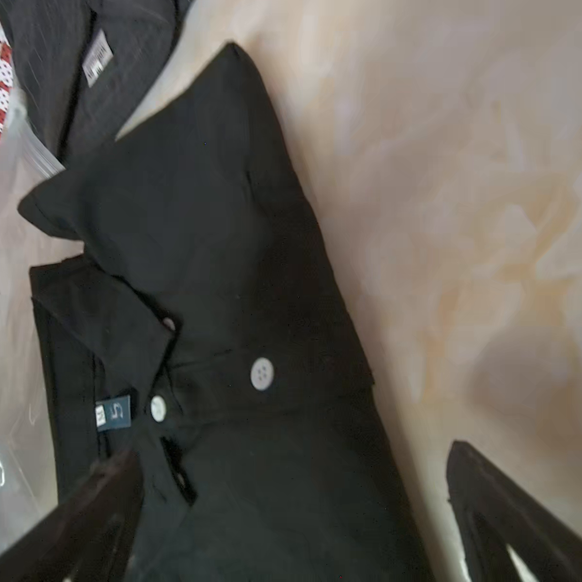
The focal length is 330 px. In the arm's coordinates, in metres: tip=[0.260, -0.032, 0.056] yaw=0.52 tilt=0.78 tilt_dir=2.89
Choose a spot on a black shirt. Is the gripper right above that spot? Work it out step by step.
Black shirt: at (225, 252)
Where the gripper would land: (335, 441)
Offset right in the image: about -0.053 m
Offset up in the image: about 0.067 m
Image right, in the arm's axes = (cos(yaw), sin(yaw)) = (cos(0.52), sin(0.52)) = (0.868, 0.497)
Image up, in the arm's axes = (-sin(yaw), cos(yaw)) = (-0.497, 0.868)
Move = offset right * image right + offset up * image up = -0.053 * (0.868, 0.497) + 0.067 * (-0.497, 0.868) = (-0.079, 0.032) m
New position = tip + move = (0.260, -0.032) + (-0.079, 0.032) = (0.181, 0.000) m
Distance to move = sqrt((-0.079)^2 + 0.032^2) = 0.085 m
Lined up (within 0.02 m)? 0.085 >= 0.02, so no
